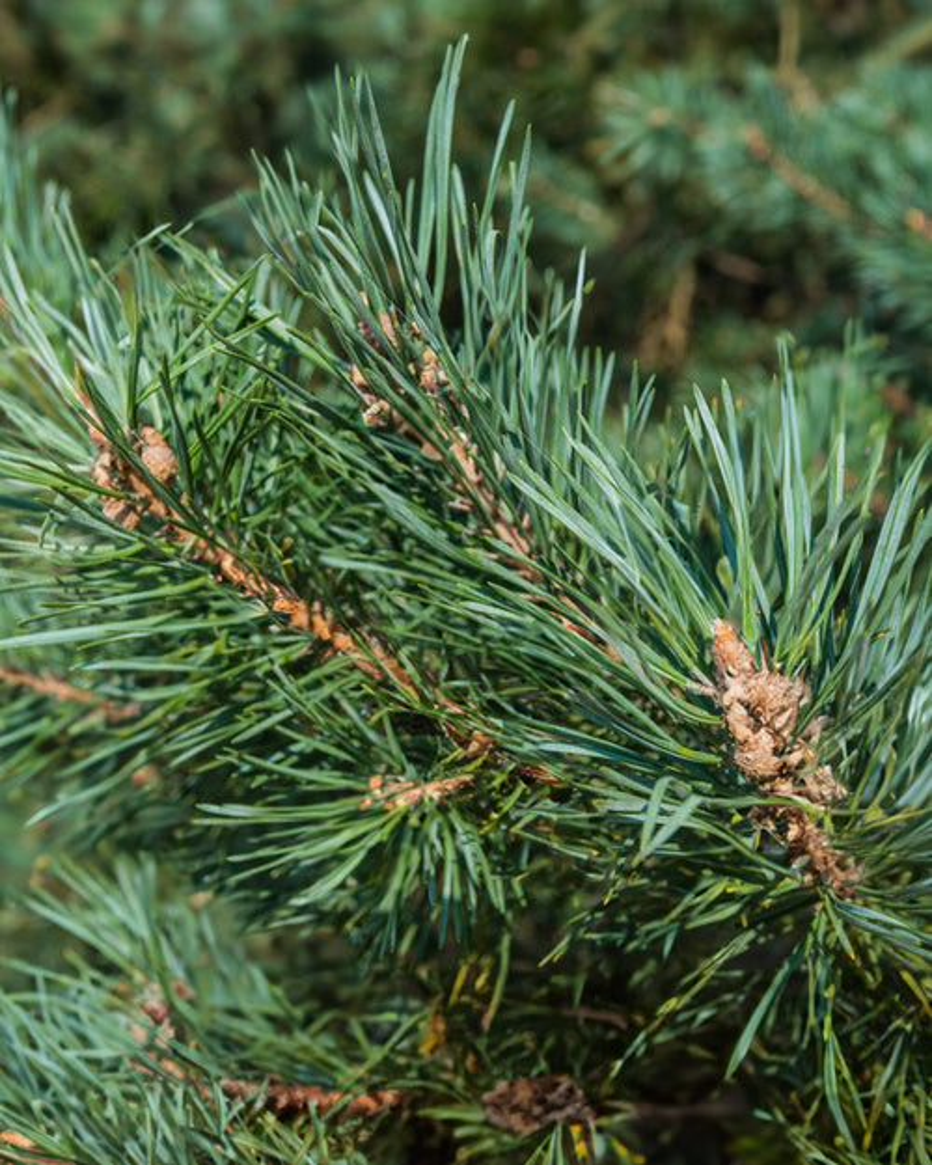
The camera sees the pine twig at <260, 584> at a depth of 26 centimeters.
